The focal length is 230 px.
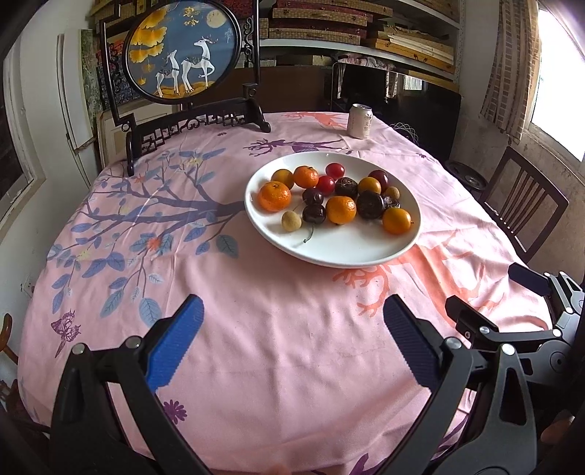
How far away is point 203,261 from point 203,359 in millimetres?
119

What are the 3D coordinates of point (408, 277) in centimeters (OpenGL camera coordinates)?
(14.3, -5.7, -24.7)

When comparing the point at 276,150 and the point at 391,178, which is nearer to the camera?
the point at 391,178

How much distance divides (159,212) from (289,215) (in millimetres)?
216

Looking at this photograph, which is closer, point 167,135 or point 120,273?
point 120,273

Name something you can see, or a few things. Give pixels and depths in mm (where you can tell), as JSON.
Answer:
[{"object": "framed round deer screen", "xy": [183, 48]}, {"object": "drink can", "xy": [360, 121], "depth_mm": 520}, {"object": "white plate", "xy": [329, 252], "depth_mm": 265}, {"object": "pink printed tablecloth", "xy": [256, 347], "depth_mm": 188}]

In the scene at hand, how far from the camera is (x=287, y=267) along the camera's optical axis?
0.842 ft

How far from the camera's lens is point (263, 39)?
34.75 inches

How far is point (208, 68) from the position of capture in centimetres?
42.5

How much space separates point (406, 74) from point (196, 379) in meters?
1.635

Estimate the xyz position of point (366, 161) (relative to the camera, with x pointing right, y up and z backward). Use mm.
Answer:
(135, 128, -381)

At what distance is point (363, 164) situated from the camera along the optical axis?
38.3 cm

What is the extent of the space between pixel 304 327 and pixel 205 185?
29.3 cm

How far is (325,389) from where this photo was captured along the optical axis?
16.0 cm

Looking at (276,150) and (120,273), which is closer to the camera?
(120,273)

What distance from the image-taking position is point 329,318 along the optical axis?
0.699 feet

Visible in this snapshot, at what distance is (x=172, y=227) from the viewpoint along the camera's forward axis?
0.296 metres

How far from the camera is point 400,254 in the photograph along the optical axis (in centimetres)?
23.1
